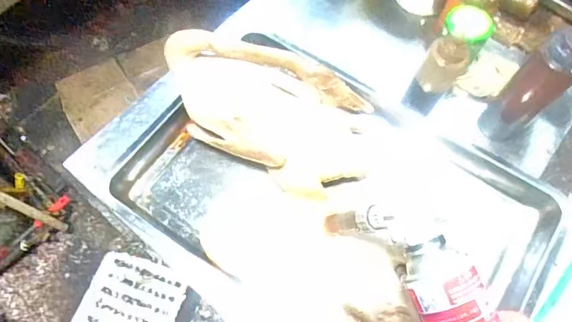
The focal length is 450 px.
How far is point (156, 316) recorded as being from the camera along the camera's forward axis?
137.6 cm

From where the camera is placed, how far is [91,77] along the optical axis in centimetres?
173.5

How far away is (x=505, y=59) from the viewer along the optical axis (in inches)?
31.48

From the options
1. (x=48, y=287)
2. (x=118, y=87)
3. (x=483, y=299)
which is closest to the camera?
(x=483, y=299)

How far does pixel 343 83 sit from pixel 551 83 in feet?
0.989

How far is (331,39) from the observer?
0.862m

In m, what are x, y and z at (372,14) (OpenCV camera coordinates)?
(0.166, -0.282, 0.862)

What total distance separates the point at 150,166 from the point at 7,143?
1133mm

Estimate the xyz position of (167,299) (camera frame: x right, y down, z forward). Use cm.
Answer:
(-37.0, 43.0, 139.8)

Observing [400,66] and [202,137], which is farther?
[400,66]

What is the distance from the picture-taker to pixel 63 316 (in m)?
1.363

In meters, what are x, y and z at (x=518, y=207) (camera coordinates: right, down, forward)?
(0.350, 0.070, 0.675)

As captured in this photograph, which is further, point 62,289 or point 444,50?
point 62,289

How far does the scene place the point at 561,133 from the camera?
2.587ft

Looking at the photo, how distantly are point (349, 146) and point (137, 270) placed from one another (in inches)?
39.28

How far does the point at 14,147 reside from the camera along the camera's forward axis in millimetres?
1558

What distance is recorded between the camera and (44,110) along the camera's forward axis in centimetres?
167.9

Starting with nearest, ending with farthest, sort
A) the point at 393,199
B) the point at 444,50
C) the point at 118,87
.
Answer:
the point at 444,50
the point at 393,199
the point at 118,87

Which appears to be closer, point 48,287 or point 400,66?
point 400,66

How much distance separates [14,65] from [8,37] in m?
0.102

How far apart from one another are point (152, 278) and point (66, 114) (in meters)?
0.707

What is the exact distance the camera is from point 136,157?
2.296 feet

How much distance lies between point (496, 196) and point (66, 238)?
51.37 inches
